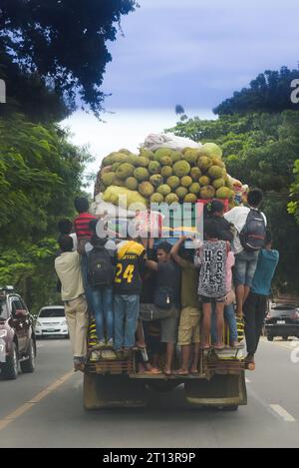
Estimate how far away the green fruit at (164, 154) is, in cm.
1345.3
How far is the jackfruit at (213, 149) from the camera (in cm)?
1403.9
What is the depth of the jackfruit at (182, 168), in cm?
1321.1
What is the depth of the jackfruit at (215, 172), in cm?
1321.9
